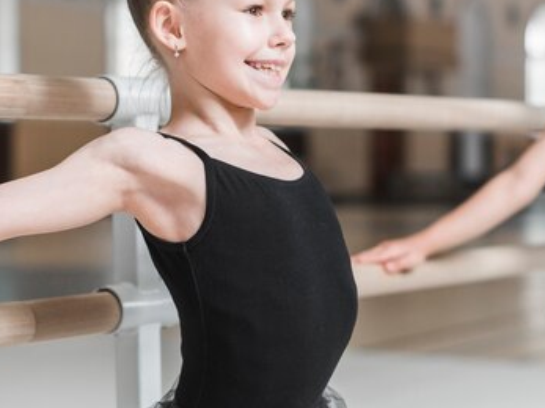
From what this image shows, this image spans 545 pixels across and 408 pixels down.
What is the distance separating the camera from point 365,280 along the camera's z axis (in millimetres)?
1348

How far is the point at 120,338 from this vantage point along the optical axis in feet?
3.91

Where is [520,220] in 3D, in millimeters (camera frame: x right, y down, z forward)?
(1449, 96, 7463)

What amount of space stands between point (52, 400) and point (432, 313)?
2.56 m

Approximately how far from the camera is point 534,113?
5.81 feet

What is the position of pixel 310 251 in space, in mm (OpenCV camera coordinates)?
(30, 38, 1006)

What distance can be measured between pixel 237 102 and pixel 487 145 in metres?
6.92

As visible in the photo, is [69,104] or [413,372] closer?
[69,104]

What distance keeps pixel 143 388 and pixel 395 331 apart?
3.92 metres

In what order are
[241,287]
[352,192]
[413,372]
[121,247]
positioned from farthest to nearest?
[352,192]
[413,372]
[121,247]
[241,287]

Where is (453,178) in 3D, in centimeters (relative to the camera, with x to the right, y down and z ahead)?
(110, -16, 781)

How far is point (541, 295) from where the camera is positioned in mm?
6028

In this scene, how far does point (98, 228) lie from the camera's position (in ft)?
25.1

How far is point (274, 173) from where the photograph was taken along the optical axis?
1.01 m

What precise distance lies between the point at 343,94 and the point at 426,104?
0.59 ft

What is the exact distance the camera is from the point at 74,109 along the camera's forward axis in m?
1.08

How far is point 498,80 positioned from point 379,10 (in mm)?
880

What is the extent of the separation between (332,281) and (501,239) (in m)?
6.22

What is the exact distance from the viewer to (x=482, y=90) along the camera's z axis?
7.92 meters

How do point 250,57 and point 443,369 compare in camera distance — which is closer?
point 250,57

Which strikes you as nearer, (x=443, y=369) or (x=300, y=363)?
(x=300, y=363)

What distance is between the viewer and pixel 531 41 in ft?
25.4

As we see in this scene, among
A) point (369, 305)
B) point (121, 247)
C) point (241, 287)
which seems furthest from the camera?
point (369, 305)
